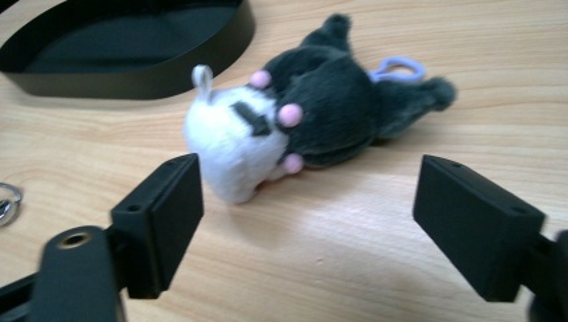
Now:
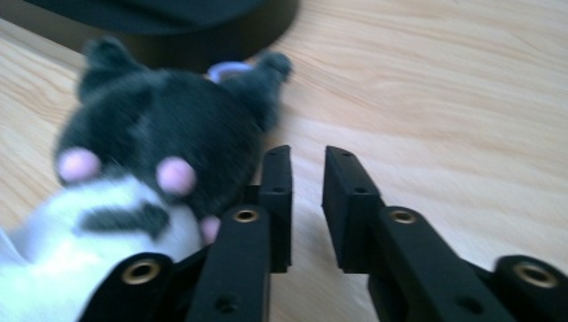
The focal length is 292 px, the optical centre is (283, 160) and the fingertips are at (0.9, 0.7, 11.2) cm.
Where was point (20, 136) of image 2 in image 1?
[91, 157]
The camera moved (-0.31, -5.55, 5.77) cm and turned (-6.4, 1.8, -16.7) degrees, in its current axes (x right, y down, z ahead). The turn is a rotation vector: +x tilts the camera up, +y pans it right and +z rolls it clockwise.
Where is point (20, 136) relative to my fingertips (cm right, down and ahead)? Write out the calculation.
Same point in image 1: (91, 157)
Lens distortion: small
With the camera's turn undone = (91, 157) rotated by (6.4, -1.8, 16.7) degrees = (88, 65)
Shift in y = 65 − 136 = -71 px
Pixels from centre = 65 − 160 = -95 px
Depth = (focal length × move down − pixels from centre × move ahead) ÷ shift = (292 × (-5.55) − (-95) × 5.77) ÷ (-71) = (-1620.6 − (-548.15)) ÷ (-71) = -1072.45 ÷ (-71) = 15.1 cm
Right of the camera = (x − centre x) × depth ÷ focal length = (20 − 283) × 15.1 ÷ 292 = -13.6 cm
Down from the camera = (y − centre y) × depth ÷ focal length = (136 − 160) × 15.1 ÷ 292 = -1.2 cm
Offset = (right, down, depth) − fingertips = (-13.6, -1.2, 15.1) − (0.9, 0.7, 11.2) = (-14.5, -1.9, 3.9) cm
Is that point where the fingertips would close? no
